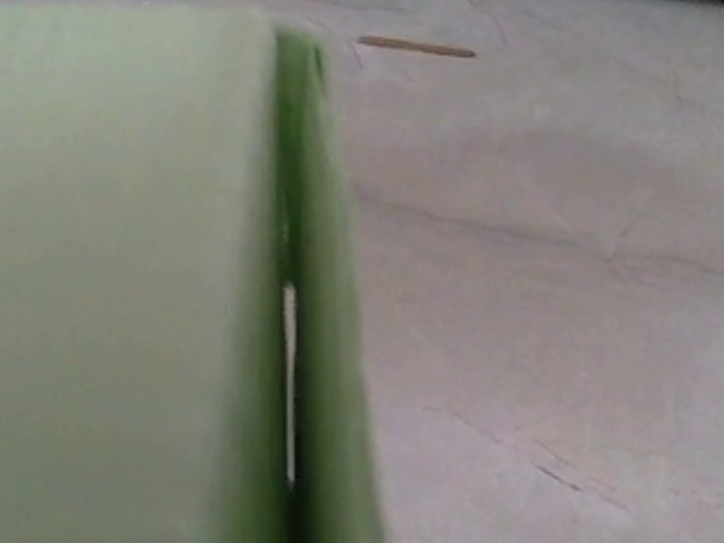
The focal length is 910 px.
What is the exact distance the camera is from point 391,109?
0.273 m

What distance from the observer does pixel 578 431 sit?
0.167 m

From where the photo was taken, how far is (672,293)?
0.204m

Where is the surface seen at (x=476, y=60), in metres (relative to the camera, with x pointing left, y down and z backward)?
(-0.037, -0.068, -0.307)

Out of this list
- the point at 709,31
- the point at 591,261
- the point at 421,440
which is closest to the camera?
the point at 421,440

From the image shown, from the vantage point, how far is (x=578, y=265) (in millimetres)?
211

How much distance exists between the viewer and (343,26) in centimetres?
32.7

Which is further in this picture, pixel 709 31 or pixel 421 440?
pixel 709 31

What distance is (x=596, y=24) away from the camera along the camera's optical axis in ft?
1.110

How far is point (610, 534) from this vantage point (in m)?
0.147

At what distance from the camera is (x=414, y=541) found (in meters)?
0.144

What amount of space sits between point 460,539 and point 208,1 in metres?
0.257

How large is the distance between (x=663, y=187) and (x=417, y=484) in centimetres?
12.6

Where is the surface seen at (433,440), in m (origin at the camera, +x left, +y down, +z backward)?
(-0.013, 0.031, -0.162)

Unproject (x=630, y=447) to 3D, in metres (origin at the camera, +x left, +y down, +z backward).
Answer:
(-0.048, 0.032, -0.164)

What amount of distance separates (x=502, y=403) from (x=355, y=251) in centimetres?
5.7

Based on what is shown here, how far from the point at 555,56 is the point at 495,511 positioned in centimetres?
20.0

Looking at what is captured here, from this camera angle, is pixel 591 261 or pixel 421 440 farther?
pixel 591 261

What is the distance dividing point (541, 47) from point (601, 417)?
0.594ft

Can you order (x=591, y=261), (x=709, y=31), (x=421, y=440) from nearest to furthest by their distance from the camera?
(x=421, y=440) → (x=591, y=261) → (x=709, y=31)

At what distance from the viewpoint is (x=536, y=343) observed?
0.612 ft

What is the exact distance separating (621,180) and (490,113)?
4.8 centimetres
